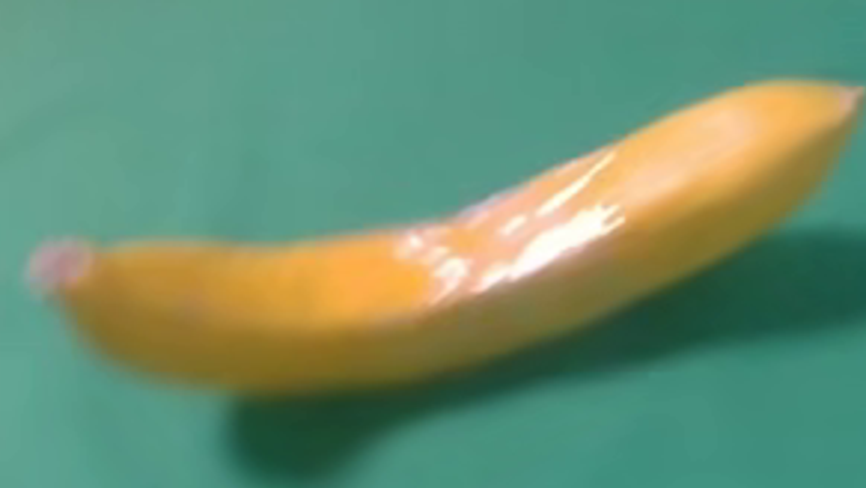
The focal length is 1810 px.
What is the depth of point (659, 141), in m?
0.419
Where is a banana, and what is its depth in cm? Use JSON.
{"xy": [427, 299], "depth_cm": 42.2}
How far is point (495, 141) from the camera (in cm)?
47.9
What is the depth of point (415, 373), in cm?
43.7
